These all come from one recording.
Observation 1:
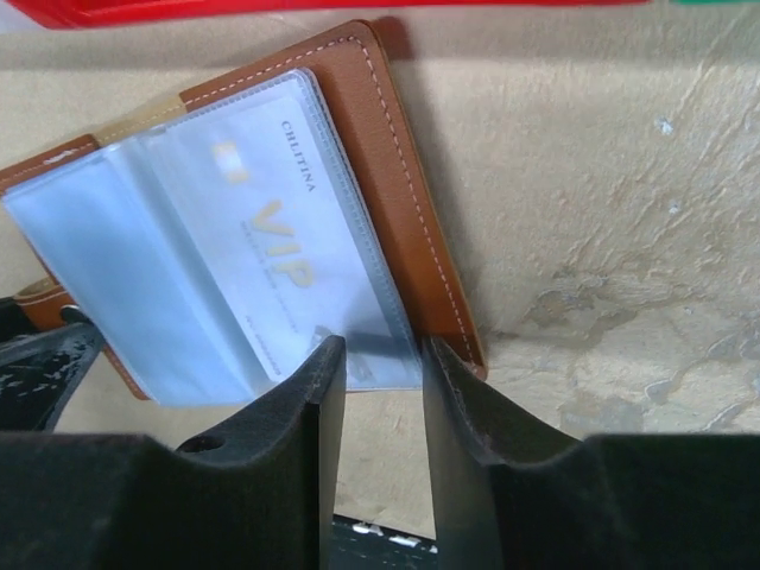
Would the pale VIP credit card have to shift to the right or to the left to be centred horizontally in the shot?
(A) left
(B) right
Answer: (B) right
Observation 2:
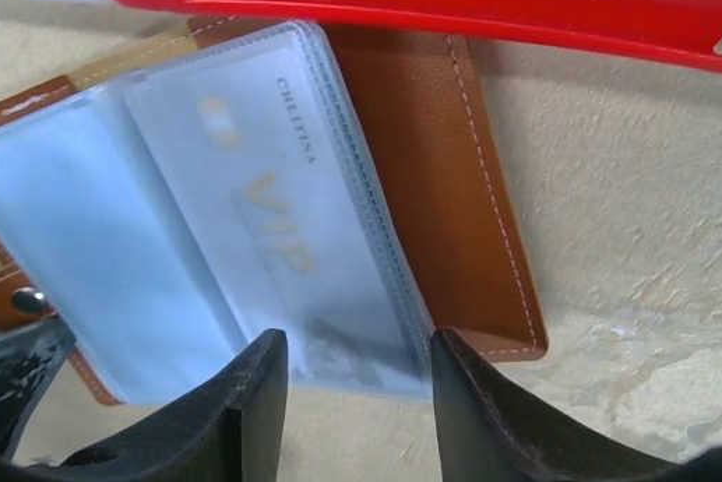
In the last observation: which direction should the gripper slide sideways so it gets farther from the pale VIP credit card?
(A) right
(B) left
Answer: (A) right
